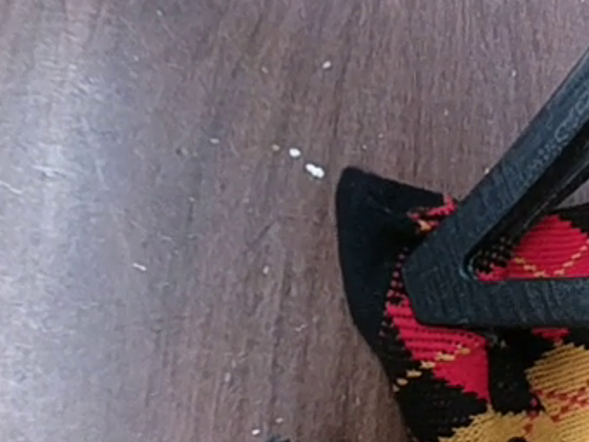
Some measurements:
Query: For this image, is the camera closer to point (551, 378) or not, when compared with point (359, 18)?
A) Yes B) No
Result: A
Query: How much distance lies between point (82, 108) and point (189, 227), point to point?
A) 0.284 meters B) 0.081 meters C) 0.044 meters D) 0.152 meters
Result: C
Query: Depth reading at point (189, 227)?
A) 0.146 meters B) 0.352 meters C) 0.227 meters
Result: A
